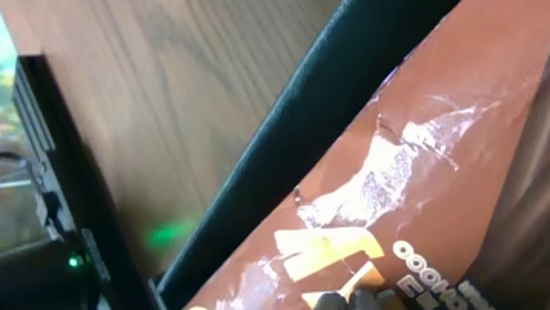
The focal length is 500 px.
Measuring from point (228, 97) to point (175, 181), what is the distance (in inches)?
3.38

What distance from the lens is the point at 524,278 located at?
0.078 metres

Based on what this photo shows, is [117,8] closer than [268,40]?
No

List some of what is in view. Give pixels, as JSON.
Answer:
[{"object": "box wall", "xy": [361, 72]}]

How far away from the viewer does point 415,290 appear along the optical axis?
3.65 inches

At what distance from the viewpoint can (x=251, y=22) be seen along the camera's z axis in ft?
0.747

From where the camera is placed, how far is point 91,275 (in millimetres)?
392

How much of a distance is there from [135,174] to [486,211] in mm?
313

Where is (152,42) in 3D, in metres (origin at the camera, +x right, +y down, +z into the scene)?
(-0.071, -0.067, 0.306)

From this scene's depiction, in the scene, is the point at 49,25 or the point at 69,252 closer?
the point at 69,252

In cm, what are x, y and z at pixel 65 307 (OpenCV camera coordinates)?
(-15.0, 11.1, 38.6)

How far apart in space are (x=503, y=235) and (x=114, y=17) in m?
0.317

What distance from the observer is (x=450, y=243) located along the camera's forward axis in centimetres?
8.5

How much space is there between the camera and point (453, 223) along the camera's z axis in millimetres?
84

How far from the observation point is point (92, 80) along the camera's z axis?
0.393 meters

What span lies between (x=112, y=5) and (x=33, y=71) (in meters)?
0.187

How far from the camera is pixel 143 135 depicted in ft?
1.117

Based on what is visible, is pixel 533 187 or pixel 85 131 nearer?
pixel 533 187
